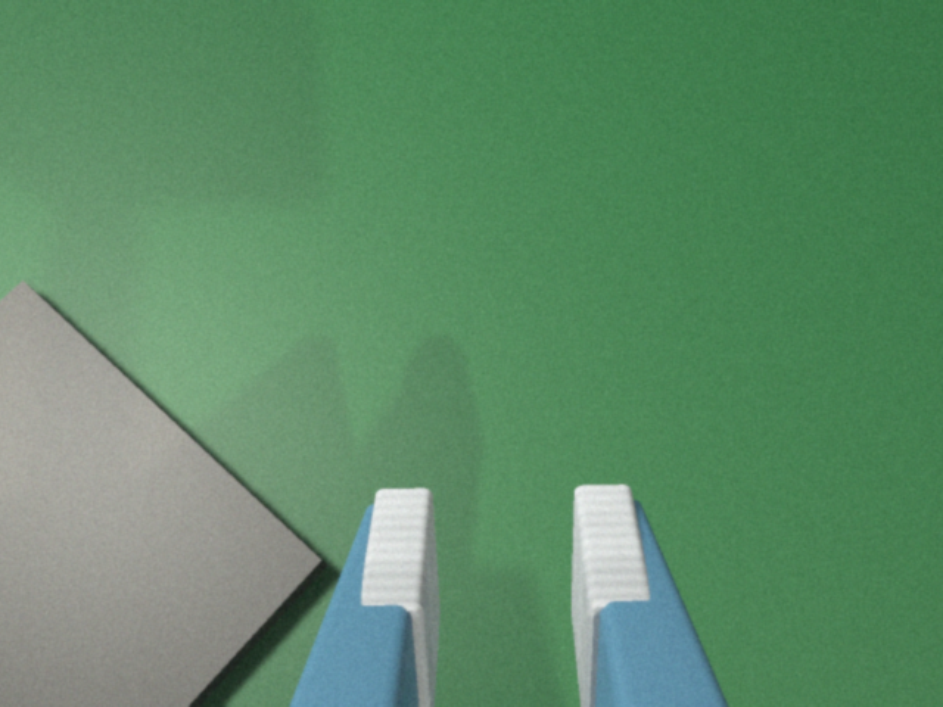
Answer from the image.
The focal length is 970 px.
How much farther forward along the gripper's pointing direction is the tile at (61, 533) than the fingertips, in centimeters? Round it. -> Approx. 6cm.
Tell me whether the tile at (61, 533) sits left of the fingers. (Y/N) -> Y.
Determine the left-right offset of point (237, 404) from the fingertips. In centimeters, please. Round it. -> Looks like 6cm left.
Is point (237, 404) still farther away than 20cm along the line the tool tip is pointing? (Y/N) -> N.
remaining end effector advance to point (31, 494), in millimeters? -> Roughly 68mm ahead of the tips.
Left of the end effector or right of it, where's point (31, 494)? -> Going by the photo, left.
